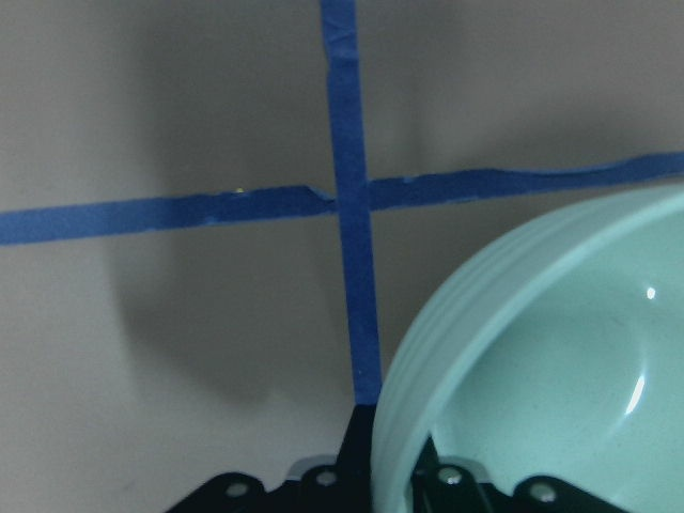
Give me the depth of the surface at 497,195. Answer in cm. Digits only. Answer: 16.1
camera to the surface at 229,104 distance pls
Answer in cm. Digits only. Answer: 14.3
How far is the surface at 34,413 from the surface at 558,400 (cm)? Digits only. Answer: 17.0
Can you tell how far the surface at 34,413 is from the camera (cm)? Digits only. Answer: 15.5
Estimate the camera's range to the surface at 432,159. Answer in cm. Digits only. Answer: 15.5
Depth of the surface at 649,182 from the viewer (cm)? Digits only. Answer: 16.8
